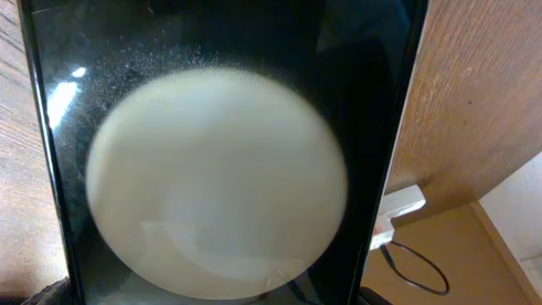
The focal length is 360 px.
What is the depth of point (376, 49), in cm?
6.3
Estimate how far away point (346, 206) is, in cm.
7.6
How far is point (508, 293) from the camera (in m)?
0.744
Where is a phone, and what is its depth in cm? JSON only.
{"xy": [318, 37], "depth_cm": 6.3}
